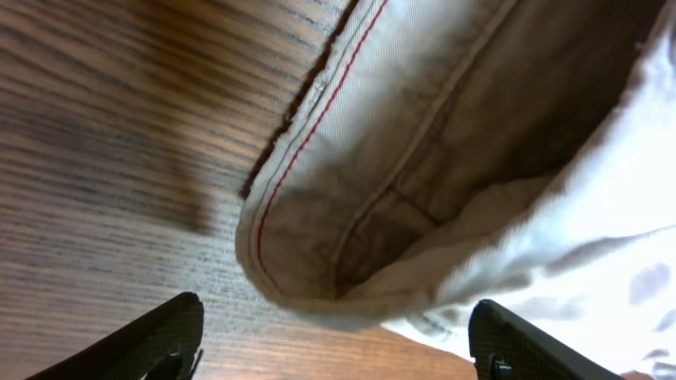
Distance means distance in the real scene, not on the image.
Euclidean distance the spot at 265,262 to the spot at 284,96 = 5.4 centimetres
the spot at 311,177 z distance from camera = 10.9 centimetres
camera depth of the spot at 106,159 = 9.5 centimetres
distance from camera to the spot at 265,262 = 11.4 centimetres
the spot at 342,78 / the spot at 443,57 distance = 3.1 centimetres
